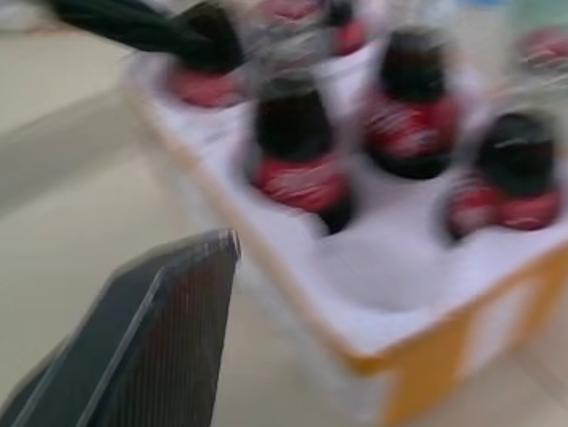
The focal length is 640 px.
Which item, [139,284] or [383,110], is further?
[383,110]

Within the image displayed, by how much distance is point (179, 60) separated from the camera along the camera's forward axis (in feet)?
1.174

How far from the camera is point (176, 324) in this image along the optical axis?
0.257 ft

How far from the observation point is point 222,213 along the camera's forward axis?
0.328 metres

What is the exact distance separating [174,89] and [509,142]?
0.188m

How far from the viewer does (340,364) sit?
26.5 centimetres

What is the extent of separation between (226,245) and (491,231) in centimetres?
21.5

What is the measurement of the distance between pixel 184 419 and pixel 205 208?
0.933ft

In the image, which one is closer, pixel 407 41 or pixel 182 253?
pixel 182 253

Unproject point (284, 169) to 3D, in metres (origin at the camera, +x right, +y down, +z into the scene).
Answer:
(0.001, -0.020, 0.303)

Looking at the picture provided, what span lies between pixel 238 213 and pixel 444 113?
4.84 inches

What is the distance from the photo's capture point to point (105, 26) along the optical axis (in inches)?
13.73

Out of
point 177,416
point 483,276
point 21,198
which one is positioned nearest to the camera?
point 177,416

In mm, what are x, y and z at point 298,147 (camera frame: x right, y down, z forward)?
(7, -31, 298)

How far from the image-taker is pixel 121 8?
0.345m

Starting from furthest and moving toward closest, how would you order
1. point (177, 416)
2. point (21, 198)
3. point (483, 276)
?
point (21, 198) → point (483, 276) → point (177, 416)

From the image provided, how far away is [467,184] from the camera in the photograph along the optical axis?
299 mm

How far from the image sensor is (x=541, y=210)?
28.4cm

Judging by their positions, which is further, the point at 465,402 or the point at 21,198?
the point at 21,198

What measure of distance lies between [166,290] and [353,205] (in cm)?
26.4

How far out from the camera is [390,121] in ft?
1.098

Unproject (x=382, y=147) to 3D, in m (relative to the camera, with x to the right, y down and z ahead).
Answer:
(0.054, -0.036, 0.344)

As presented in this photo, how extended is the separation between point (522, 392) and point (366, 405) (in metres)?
0.119
